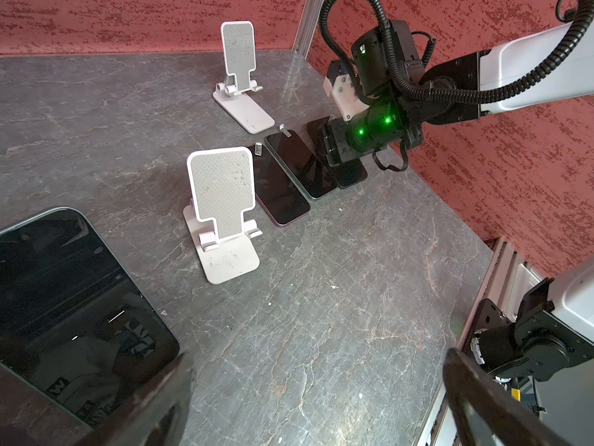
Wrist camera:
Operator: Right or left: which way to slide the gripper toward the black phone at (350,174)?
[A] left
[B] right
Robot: B
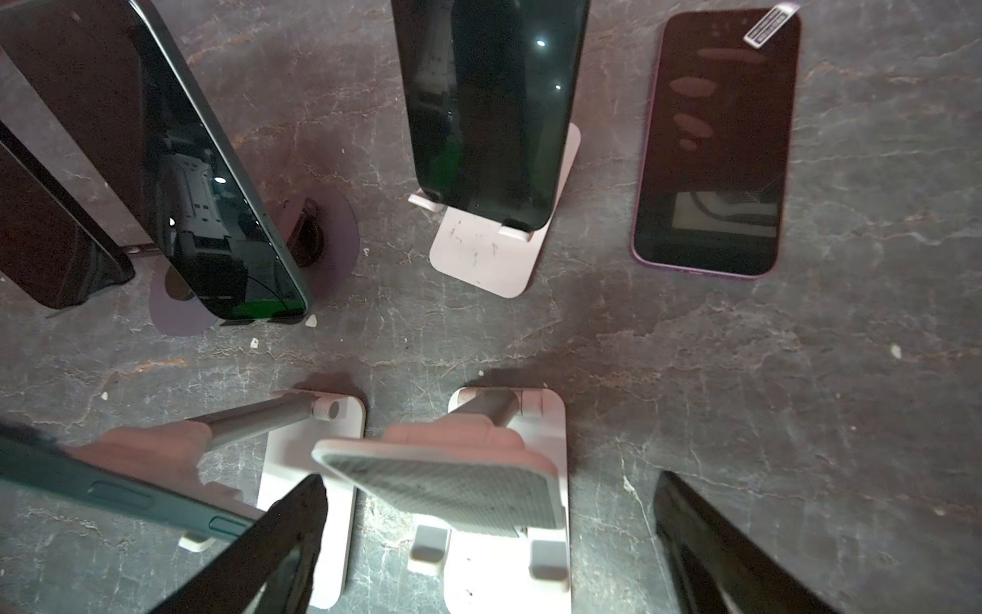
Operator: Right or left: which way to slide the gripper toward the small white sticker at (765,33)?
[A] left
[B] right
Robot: B
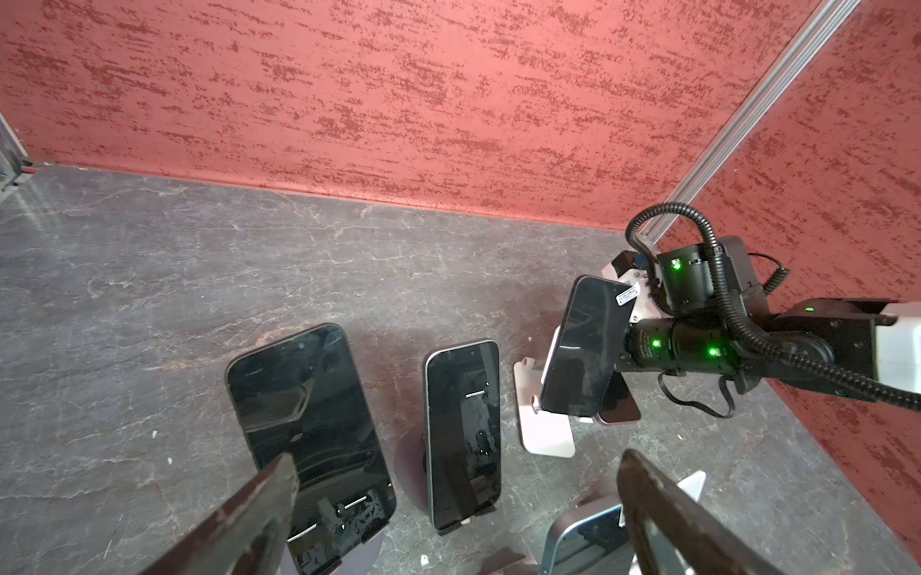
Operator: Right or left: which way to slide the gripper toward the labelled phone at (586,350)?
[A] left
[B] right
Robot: B
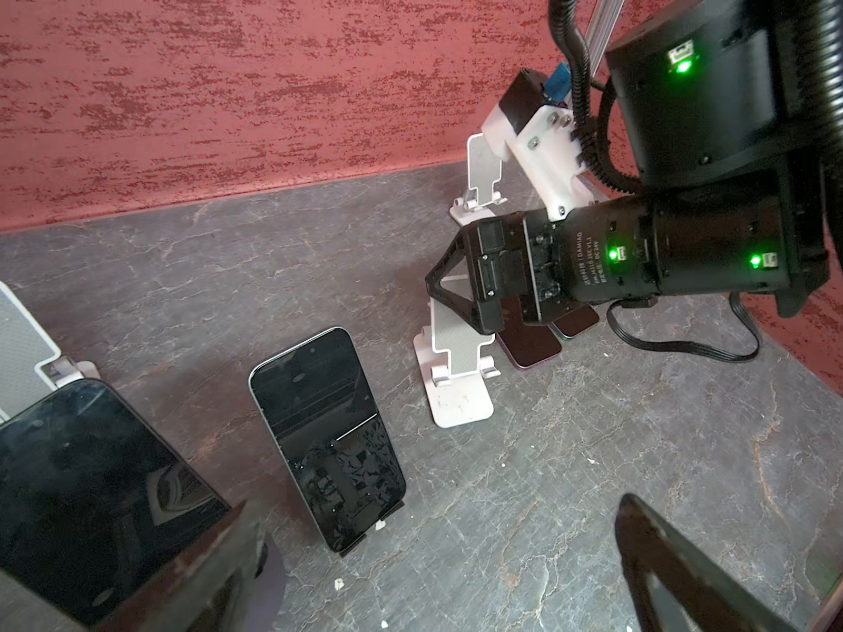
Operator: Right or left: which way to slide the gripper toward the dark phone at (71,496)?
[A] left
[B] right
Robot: A
